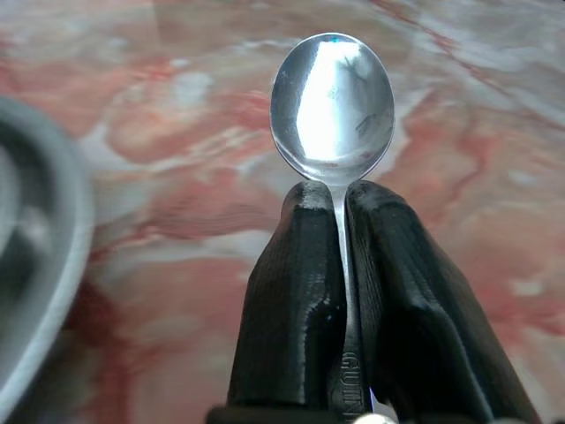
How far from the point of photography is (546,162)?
0.20 m

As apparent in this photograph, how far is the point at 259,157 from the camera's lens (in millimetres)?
187

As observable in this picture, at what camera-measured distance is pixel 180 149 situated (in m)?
0.19

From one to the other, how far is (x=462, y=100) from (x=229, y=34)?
197 mm

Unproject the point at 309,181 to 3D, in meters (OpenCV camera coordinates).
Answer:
(0.008, -0.006, 0.097)

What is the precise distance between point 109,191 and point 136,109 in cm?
7.2

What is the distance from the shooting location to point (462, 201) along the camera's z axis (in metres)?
0.17

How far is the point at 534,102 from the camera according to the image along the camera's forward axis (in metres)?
0.25

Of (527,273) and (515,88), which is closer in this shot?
(527,273)

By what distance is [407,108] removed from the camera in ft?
0.75

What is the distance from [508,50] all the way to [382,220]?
33.5 centimetres

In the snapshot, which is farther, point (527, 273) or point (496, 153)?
point (496, 153)

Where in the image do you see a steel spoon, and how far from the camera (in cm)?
(333, 107), 11.8 cm

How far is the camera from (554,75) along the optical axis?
11.11 inches

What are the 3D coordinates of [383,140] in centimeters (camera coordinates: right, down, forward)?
(3.4, -2.2, 11.7)

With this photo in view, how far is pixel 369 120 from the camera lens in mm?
117

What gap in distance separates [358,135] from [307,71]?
1.08 inches

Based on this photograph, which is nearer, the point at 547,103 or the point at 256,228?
the point at 256,228
